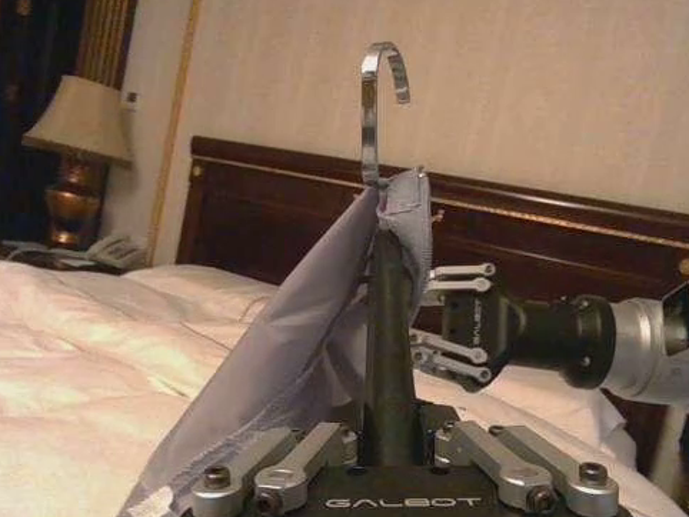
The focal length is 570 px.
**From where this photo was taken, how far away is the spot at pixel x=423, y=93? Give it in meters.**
2.025 m

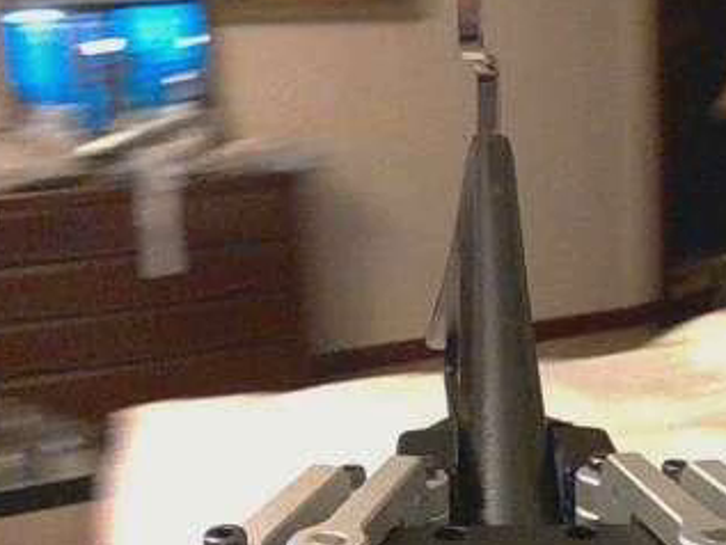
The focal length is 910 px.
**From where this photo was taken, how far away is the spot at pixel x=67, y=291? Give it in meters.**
2.932 m

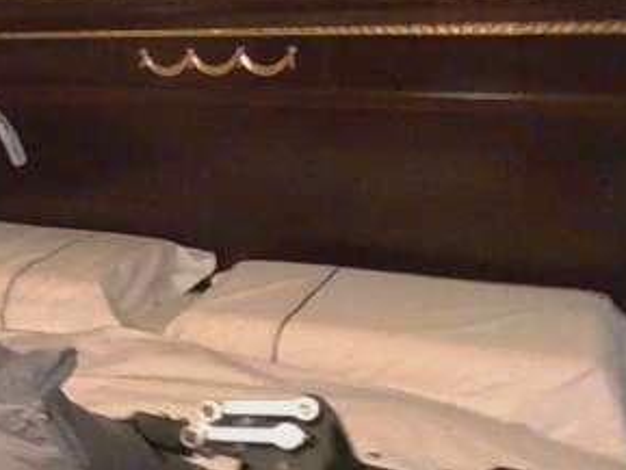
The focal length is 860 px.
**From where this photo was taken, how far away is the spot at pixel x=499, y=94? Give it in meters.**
1.596 m

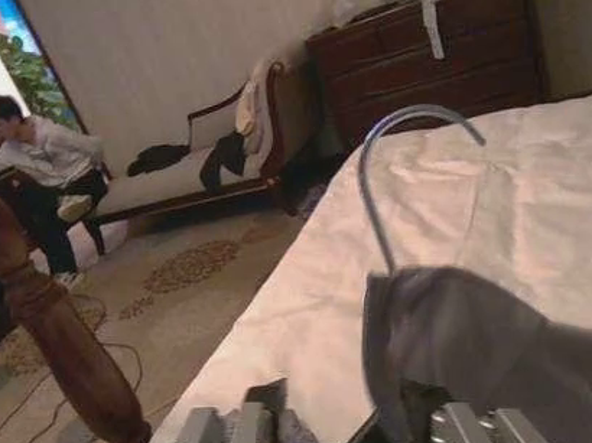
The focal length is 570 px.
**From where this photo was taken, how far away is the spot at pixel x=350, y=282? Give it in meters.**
1.010 m

